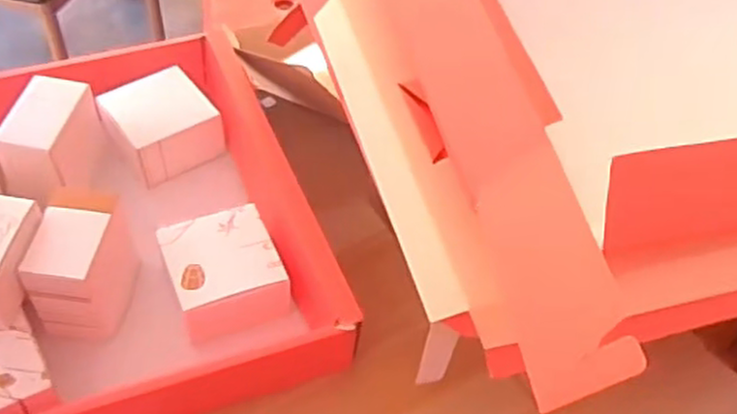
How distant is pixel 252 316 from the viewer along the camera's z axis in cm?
60.3

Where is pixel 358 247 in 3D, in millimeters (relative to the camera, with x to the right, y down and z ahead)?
(-9, 38, 691)

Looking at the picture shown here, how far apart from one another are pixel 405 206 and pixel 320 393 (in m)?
0.163

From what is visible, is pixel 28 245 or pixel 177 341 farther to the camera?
pixel 177 341

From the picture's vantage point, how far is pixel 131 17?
2136 millimetres

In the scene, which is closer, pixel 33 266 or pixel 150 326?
pixel 33 266

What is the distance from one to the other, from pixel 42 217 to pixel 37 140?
92 mm

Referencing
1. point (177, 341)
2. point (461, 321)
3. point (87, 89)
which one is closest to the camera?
point (461, 321)

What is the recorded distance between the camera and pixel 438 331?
543mm

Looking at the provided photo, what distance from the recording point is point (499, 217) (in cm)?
44.6

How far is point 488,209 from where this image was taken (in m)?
0.456

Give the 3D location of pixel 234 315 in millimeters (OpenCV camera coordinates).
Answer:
(-107, 88, 595)

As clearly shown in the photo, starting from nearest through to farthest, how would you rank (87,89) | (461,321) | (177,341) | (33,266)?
(461,321)
(33,266)
(177,341)
(87,89)

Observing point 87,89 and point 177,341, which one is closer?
point 177,341

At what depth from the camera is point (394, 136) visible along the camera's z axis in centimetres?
59.0

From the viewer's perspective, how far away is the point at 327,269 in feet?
1.895

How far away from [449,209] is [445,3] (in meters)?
0.149

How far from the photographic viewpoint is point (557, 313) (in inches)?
15.07

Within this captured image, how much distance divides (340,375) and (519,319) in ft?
0.745

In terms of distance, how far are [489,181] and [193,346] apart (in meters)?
0.287

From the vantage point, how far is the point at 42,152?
24.58 inches

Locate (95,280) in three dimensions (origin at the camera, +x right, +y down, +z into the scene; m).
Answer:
(-0.206, 0.056, 0.558)

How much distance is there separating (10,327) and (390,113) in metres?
0.328
